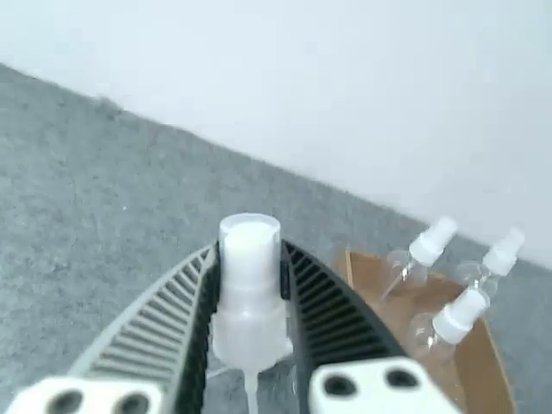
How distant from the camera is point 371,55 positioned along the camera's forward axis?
0.440m

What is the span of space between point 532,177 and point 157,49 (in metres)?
0.498

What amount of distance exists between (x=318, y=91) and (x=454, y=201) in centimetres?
24.6

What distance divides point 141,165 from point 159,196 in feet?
0.186

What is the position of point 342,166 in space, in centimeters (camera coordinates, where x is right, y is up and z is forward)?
(9.4, 5.8, 54.1)

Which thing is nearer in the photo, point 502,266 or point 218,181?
point 502,266

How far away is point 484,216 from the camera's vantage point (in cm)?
54.8

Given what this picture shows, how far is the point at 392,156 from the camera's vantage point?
51.7 cm

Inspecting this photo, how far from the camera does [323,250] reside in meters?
0.474

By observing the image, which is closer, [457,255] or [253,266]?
[253,266]

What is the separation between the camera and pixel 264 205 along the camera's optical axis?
0.497 meters

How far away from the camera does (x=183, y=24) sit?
0.456 m

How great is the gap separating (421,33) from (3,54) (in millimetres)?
533

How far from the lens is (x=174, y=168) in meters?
0.491

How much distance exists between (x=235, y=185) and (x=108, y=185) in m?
0.153

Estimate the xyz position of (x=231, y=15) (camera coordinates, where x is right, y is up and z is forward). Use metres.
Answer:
(-0.049, 0.216, 0.440)

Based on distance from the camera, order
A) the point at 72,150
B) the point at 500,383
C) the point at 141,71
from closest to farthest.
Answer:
the point at 500,383, the point at 72,150, the point at 141,71

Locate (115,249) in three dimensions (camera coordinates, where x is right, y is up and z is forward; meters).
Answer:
(-0.157, -0.041, 0.383)

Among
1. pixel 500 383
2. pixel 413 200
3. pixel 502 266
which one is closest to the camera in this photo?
pixel 500 383

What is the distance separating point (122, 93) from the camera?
531mm

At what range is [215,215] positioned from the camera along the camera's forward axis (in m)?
0.457

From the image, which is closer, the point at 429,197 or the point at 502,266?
the point at 502,266

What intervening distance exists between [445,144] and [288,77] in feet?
0.704
